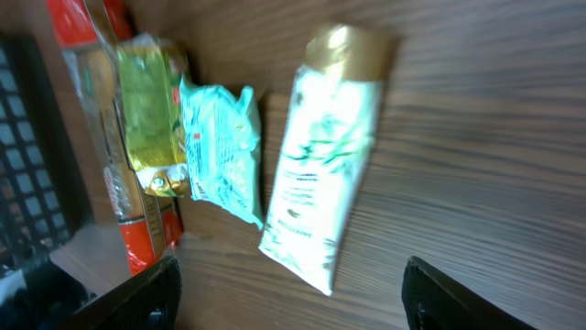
Operator: is the spot at pixel (486,114) closer than 8.4 centimeters to the camera
Return a boolean.
Robot: False
Operator: At what distance from the camera does the spot at pixel (369,178) appear, in cm? Digits only.
Robot: 21.6
Operator: Nearer to camera: the spot at pixel (186,148), or the spot at pixel (384,134)?
Robot: spot at pixel (384,134)
